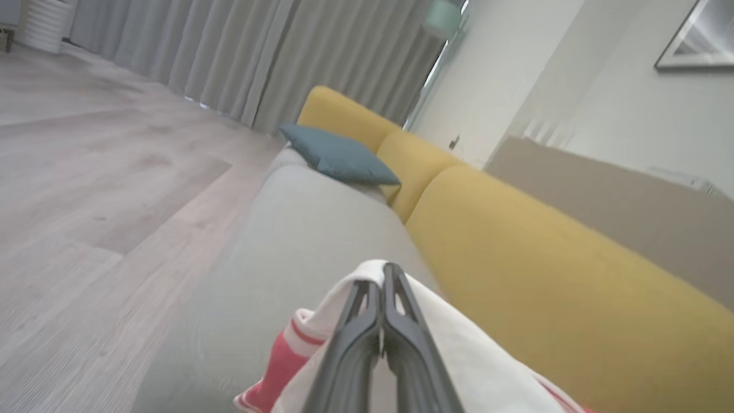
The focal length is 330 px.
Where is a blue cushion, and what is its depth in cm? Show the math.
Location: (339, 155)
Endpoints: (284, 137), (398, 179)
Span in pixels = √((398 − 284)² + (179 − 137)²) = 121 px
Physical span ≈ 58.4 cm
Depth = focal length × physical span ÷ span in pixels = 330 × 58.4 ÷ 121 = 159.3 cm
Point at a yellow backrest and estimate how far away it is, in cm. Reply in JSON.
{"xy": [552, 272], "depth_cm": 67.0}
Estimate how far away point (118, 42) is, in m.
2.735
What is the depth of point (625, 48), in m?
1.472
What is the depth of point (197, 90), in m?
2.992
